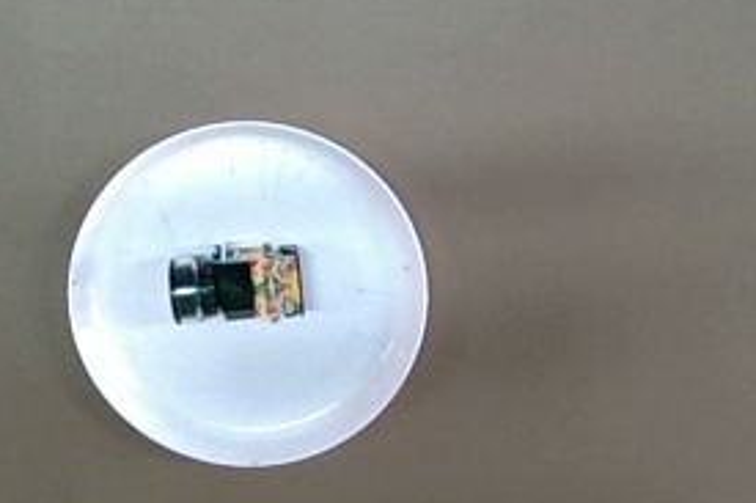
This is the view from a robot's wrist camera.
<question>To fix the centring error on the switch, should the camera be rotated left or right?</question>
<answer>left</answer>
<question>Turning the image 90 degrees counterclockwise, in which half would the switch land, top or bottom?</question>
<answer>bottom</answer>
